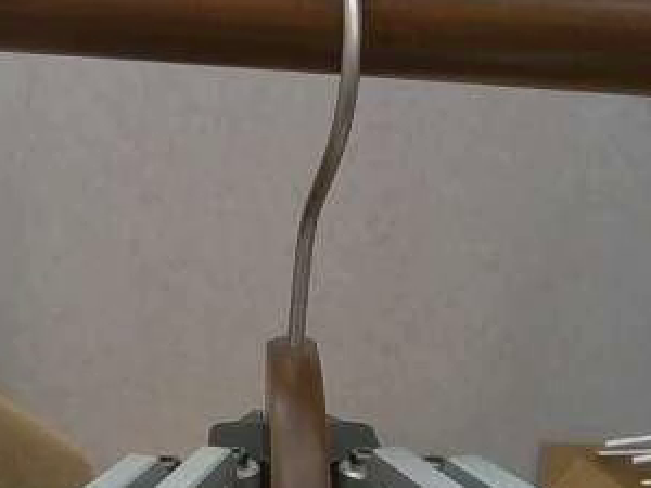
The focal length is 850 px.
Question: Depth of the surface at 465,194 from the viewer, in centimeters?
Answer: 185.7 centimeters.

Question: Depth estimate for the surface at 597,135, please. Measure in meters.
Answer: 1.845 meters.

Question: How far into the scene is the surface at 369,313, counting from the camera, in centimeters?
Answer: 186.9 centimeters.

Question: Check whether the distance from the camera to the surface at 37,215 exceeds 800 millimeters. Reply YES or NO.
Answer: YES.

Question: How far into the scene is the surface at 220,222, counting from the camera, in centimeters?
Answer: 181.1 centimeters.

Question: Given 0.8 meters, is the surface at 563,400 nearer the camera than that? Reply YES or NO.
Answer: NO.

